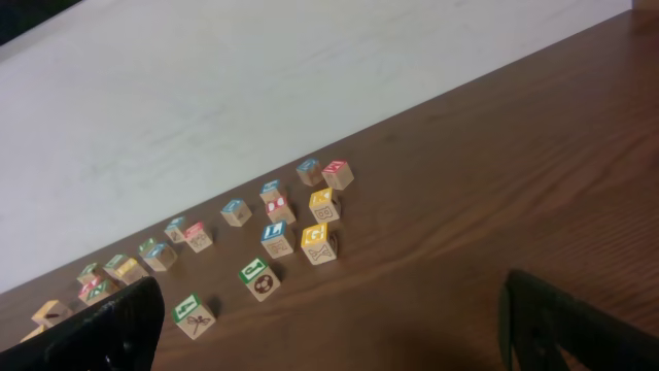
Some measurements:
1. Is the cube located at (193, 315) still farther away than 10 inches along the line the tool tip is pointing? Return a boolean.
false
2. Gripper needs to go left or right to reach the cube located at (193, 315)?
left
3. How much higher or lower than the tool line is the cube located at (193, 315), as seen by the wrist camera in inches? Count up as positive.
-7.9
